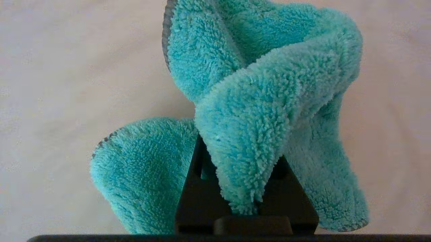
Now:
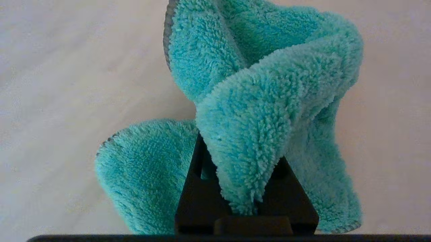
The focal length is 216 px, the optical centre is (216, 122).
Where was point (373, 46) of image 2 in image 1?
out of view
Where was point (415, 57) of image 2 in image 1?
out of view
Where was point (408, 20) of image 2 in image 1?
out of view
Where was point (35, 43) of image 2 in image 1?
hidden
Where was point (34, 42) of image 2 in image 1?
hidden
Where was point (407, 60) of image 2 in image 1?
out of view
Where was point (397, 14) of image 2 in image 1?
out of view
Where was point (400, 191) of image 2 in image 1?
out of view
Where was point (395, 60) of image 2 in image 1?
out of view
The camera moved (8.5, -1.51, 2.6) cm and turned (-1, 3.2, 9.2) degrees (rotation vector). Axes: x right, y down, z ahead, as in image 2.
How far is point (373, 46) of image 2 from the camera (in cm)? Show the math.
Same point in image 1: out of view, so can't triangulate
Depth ≈ 18.9 cm
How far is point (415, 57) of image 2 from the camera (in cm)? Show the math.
Same point in image 1: out of view, so can't triangulate
Depth ≈ 19.2 cm
